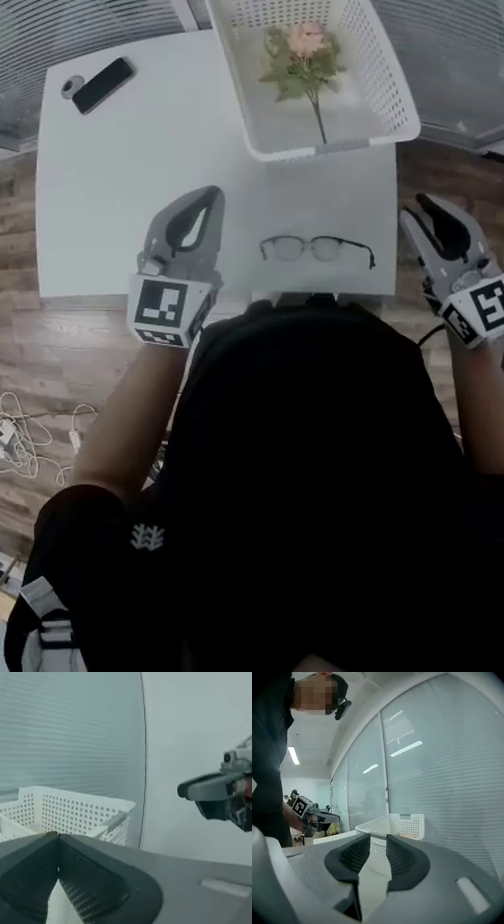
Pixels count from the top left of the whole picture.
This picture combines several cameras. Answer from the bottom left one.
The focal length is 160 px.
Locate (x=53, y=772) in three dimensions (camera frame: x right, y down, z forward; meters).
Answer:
(-0.276, -0.091, 0.574)

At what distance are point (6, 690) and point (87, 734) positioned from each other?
40.2cm

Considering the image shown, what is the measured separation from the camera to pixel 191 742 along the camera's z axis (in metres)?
1.08

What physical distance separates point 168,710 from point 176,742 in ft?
0.78

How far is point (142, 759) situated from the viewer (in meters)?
1.14

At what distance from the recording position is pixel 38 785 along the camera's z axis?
527 mm

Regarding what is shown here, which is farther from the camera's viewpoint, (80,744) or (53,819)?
(80,744)

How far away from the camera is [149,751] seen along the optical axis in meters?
1.17

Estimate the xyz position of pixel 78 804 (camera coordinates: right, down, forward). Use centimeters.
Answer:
(-13.4, 2.3, 46.5)

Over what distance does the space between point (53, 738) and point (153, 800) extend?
867 millimetres

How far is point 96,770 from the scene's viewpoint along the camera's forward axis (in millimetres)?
776

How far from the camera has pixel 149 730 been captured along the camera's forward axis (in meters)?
1.14

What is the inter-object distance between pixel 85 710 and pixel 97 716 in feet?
0.28

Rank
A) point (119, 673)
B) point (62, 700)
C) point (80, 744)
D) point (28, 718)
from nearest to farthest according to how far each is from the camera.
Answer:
point (28, 718) → point (62, 700) → point (80, 744) → point (119, 673)

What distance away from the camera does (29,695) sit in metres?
0.42

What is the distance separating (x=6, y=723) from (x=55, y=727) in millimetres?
201

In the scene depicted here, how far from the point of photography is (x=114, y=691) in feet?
2.64

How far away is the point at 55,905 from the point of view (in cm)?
21.5

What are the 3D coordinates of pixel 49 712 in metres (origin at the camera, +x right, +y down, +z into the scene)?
(-0.273, -0.322, 0.505)

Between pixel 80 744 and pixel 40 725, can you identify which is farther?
pixel 80 744

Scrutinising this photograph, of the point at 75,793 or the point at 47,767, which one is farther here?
the point at 47,767

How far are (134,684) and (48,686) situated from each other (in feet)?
2.29

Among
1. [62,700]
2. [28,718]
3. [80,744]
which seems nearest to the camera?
[28,718]
